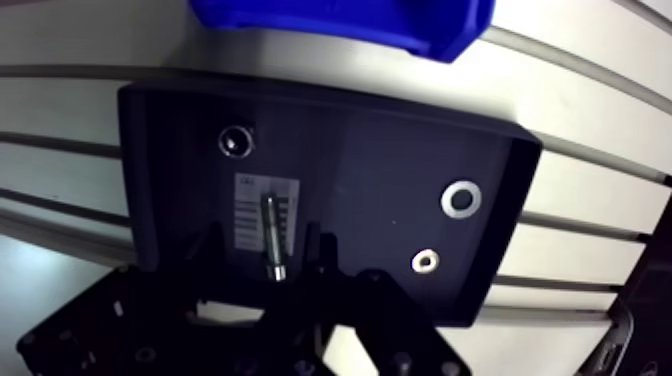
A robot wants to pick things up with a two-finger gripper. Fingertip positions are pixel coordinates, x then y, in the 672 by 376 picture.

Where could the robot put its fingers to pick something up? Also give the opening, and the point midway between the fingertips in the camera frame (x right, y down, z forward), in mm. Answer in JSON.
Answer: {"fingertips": [[192, 142], [291, 132]], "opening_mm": 54, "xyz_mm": [-47, -32, 193]}

